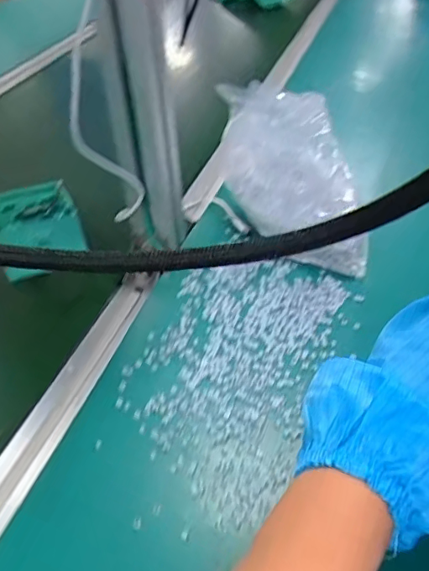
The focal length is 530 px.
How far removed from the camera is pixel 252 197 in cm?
56.0

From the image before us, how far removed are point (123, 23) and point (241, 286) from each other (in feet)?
0.796

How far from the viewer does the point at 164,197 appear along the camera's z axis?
0.514 metres

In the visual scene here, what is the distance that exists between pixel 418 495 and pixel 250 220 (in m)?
0.380

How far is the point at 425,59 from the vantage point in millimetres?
1066

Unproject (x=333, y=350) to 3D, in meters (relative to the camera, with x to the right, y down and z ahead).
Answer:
(0.104, 0.057, 0.450)

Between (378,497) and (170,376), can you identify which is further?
(170,376)

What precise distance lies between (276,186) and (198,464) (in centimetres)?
31.6

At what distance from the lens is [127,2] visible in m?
0.391

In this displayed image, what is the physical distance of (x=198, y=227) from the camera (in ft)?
1.888

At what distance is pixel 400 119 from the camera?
1.195 meters

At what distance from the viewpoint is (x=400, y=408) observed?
232 millimetres

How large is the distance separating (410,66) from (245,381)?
0.941 meters

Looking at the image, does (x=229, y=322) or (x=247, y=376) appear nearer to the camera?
(x=247, y=376)

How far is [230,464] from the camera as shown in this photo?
368 millimetres

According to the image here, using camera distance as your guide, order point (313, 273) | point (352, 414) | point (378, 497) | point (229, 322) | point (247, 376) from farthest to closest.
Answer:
point (313, 273) → point (229, 322) → point (247, 376) → point (352, 414) → point (378, 497)

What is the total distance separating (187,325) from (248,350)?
0.204 feet

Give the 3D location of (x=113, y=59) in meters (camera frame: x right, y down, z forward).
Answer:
(-0.076, -0.173, 0.419)

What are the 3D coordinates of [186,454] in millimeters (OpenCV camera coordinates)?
(-20, 122, 375)

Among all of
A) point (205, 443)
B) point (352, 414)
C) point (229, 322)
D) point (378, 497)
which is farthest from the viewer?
point (229, 322)

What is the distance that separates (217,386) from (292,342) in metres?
0.081

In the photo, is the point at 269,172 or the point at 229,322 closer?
the point at 229,322

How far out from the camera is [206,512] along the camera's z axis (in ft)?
1.131
